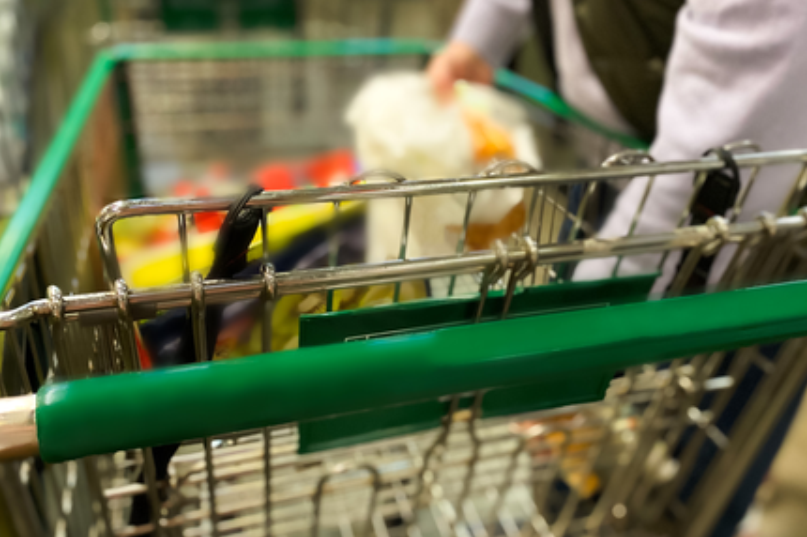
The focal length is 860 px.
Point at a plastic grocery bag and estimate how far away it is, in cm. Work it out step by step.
Position in the image: (440, 154)
Edge pixels: (396, 74), (481, 248)
Apparent size = √((481 − 396)² + (248 − 74)²) = 194 px
Actual size ≈ 20.7 cm
Distance from the camera = focal length × actual size ÷ apparent size = 860 × 20.7 ÷ 194 = 91.8 cm
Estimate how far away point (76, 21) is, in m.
1.815
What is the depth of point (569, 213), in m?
0.747
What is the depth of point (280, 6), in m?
1.902
